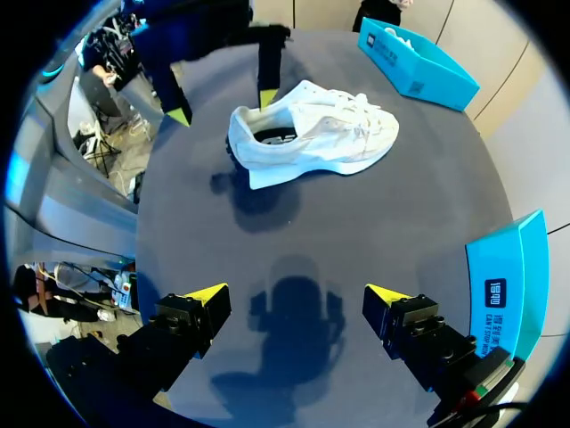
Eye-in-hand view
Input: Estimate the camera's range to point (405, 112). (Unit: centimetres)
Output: around 35.1 cm
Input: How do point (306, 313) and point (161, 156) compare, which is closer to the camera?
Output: point (306, 313)
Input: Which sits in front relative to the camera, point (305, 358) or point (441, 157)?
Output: point (305, 358)
